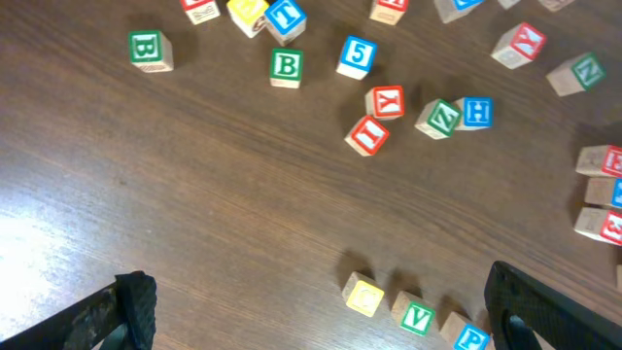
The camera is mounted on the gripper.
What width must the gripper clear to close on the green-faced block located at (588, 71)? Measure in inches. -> 1.1 inches
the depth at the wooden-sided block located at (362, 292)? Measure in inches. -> 12.7 inches
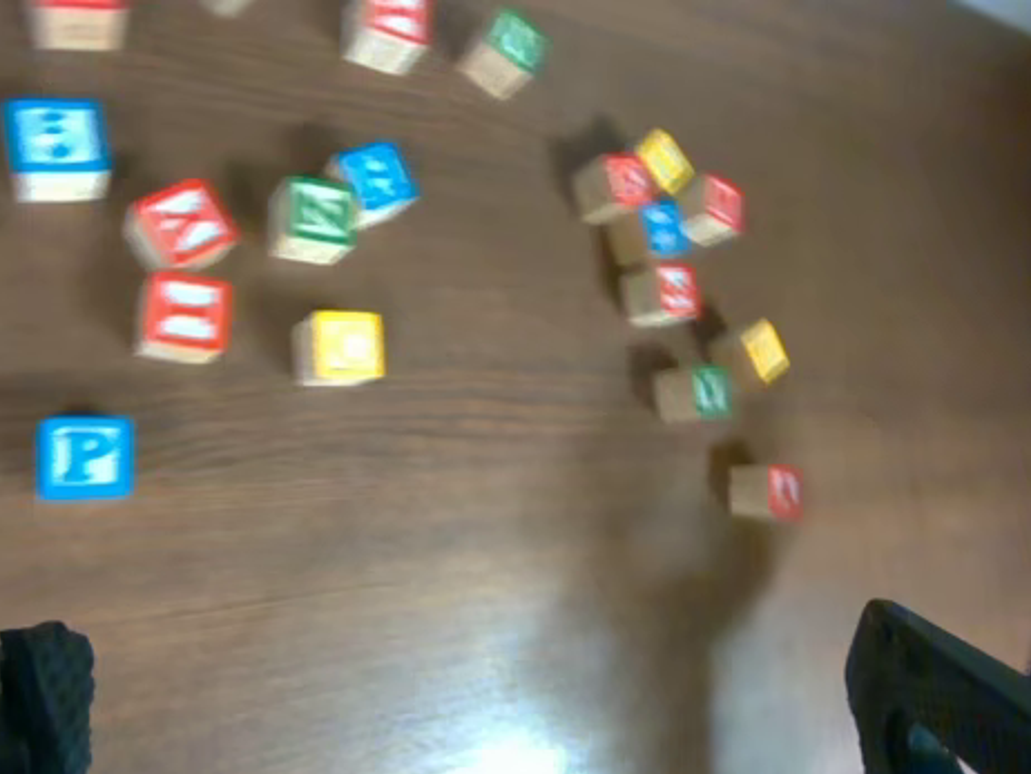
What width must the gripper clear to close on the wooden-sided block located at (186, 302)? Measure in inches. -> 1.4 inches
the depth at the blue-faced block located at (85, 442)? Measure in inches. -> 10.8 inches
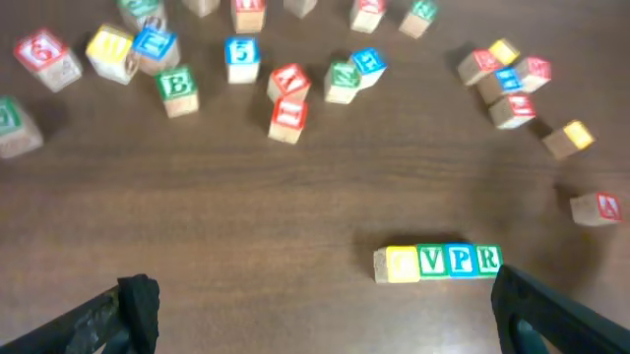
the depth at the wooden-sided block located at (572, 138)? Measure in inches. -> 15.2 inches
